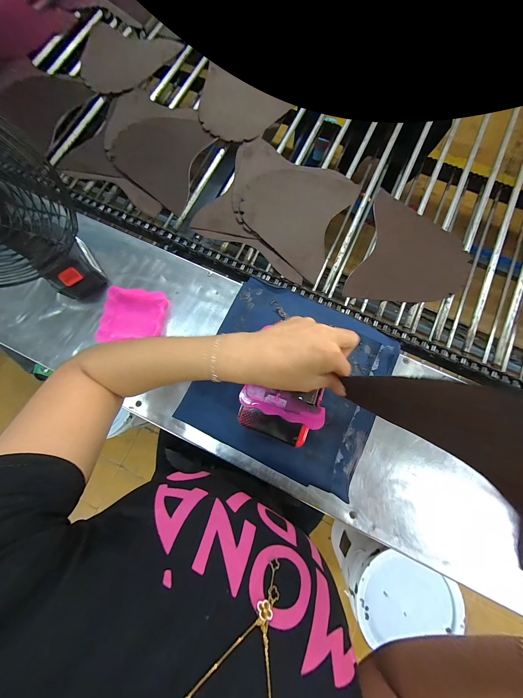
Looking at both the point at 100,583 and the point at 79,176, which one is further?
the point at 79,176

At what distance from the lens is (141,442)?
1138 millimetres

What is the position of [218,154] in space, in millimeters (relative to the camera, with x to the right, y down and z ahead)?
(-97, -443, 548)

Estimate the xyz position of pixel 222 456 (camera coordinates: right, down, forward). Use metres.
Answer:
(-0.066, 0.180, 0.405)

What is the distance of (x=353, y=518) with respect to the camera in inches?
15.06

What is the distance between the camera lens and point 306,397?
294 mm

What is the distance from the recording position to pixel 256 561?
0.205 m

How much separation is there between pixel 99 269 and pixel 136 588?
485 millimetres

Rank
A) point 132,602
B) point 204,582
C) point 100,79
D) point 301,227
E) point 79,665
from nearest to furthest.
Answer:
point 79,665
point 132,602
point 204,582
point 301,227
point 100,79

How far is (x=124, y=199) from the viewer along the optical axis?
0.525 metres

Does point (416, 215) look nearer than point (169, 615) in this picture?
No

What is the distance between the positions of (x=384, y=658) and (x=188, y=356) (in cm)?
42.0

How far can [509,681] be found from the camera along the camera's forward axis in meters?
0.208

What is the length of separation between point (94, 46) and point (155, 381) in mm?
940

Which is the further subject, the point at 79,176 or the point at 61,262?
the point at 79,176

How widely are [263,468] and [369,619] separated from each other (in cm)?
69.1

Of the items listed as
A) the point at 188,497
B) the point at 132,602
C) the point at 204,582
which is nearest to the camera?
the point at 132,602

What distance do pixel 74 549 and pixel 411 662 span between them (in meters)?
0.371

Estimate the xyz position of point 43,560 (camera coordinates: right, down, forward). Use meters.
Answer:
(-0.128, 0.124, 0.141)

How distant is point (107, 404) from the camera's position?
265mm

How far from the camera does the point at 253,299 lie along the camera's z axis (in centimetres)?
45.0

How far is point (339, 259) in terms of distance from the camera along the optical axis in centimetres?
49.2

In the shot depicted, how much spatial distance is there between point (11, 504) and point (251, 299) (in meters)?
0.379
